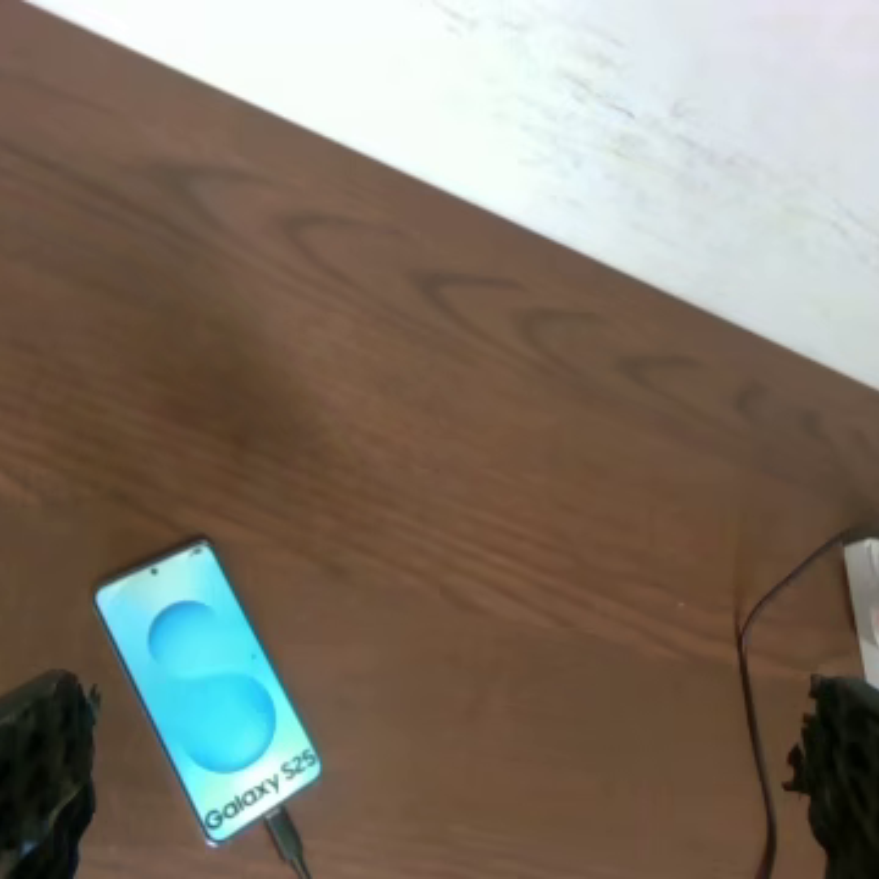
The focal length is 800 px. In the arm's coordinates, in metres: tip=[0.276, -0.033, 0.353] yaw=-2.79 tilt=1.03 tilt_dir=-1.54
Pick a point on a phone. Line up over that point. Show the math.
Phone: pixel (186, 645)
Where the gripper would land: (85, 825)
Error right in the image ≈ 0.032 m
Error up in the image ≈ 0.088 m
Image right, in the arm's axes = (cos(yaw), sin(yaw)) = (cos(-2.79), sin(-2.79)) = (-0.939, -0.344)
Image up, in the arm's axes = (-sin(yaw), cos(yaw)) = (0.344, -0.939)
Move = error right × image right + error up × image up = 0.032 × (-0.939, -0.344) + 0.088 × (0.344, -0.939) = (0.000, -0.094) m
Goal = tip + move = (0.276, -0.033) + (0.000, -0.094) = (0.276, -0.127) m
Distance to move = √(0.000² + (-0.094)²) = 0.094 m
Lined up before the move (within 0.02 m)? 0.094 ≥ 0.02, so no
